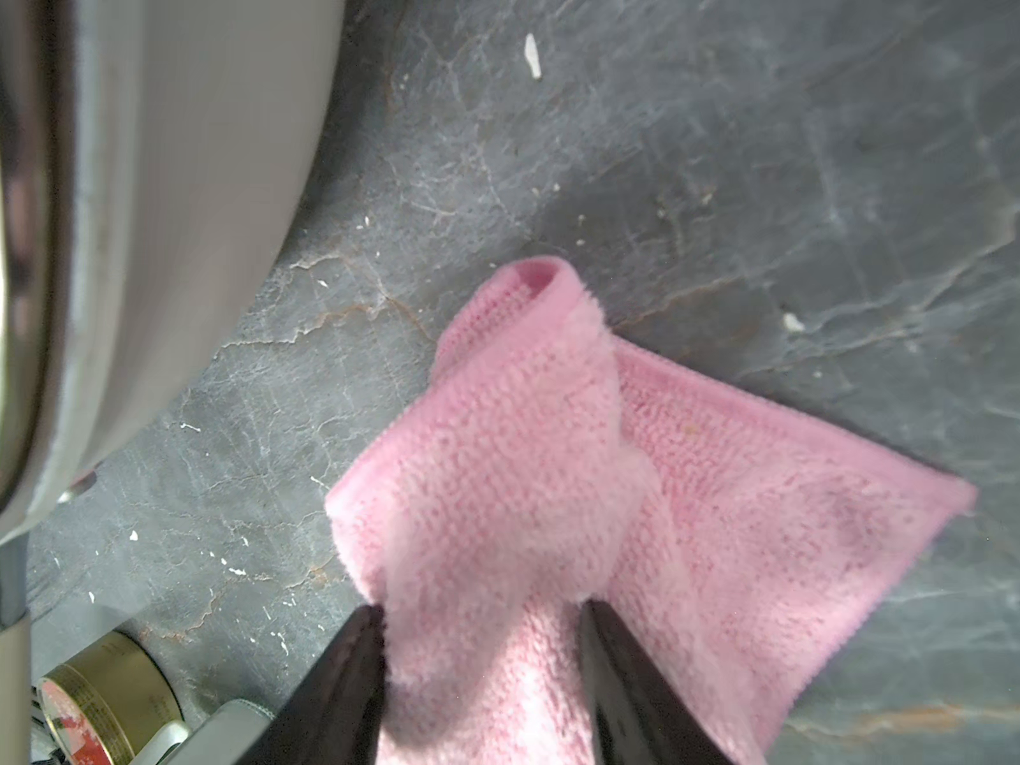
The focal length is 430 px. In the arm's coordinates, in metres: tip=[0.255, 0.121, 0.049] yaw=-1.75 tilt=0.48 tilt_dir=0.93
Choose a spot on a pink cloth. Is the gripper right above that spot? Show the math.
Pink cloth: pixel (726, 582)
Where the gripper would land: (485, 625)
Error right in the picture ≈ 0.048 m
Error up in the picture ≈ 0.003 m
Picture right, in the arm's axes = (cos(yaw), sin(yaw)) = (cos(-1.75), sin(-1.75)) = (-0.178, -0.984)
Picture up, in the arm's axes = (-sin(yaw), cos(yaw)) = (0.984, -0.178)
Move = error right × picture right + error up × picture up = 0.048 × (-0.178, -0.984) + 0.003 × (0.984, -0.178) = (-0.006, -0.048) m
New position = tip + move = (0.255, 0.121) + (-0.006, -0.048) = (0.249, 0.073) m
Distance to move = √((-0.006)² + (-0.048)²) = 0.048 m
Lined up (within 0.02 m)? 0.048 ≥ 0.02, so no
